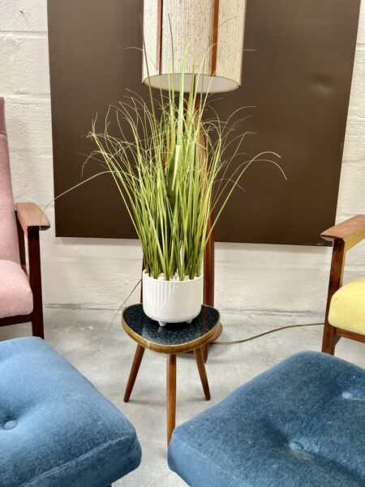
i need the depth for the electrical cord seen at (x=264, y=334)
Answer in feet.
Answer: 9.7 feet.
Is the white ceramic planter seen at (x=172, y=299) out past 3.8 feet from the camera?
Answer: Yes.
If I'm looking through this camera, how far away is the three-legged side table seen at (x=170, y=346), in feet?
Answer: 6.3 feet.
How far is the faux grass plant seen at (x=173, y=173) located from the electrical cord seen at (x=264, y=334), in feet?
Answer: 4.0 feet.
Between the three-legged side table seen at (x=170, y=346) and the white ceramic planter seen at (x=172, y=299), what's the distance, in feet?
Answer: 0.5 feet.
